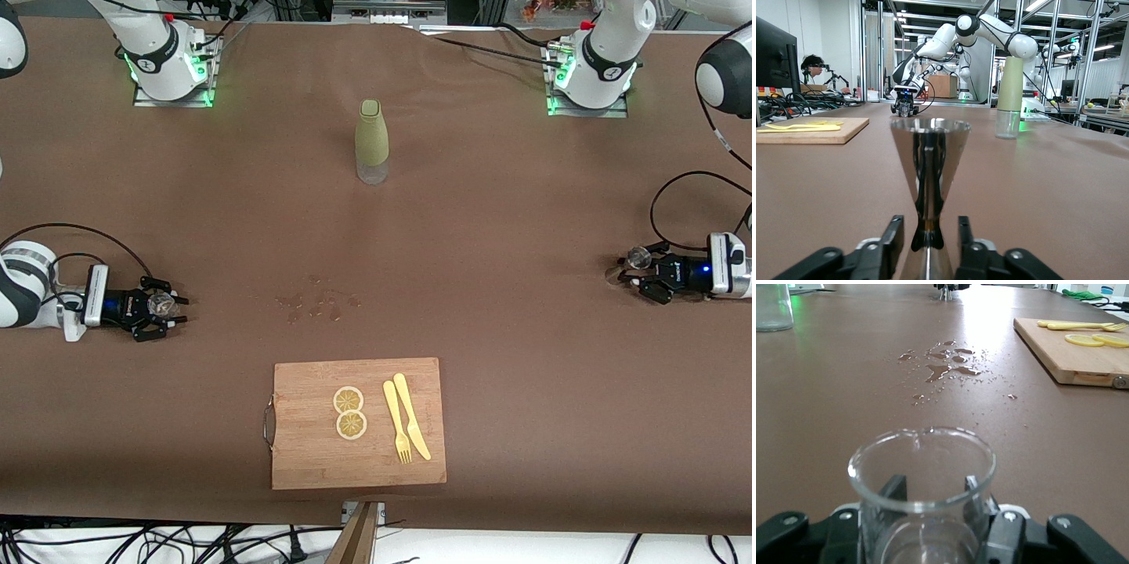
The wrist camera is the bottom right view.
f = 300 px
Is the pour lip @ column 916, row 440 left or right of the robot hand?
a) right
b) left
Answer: b
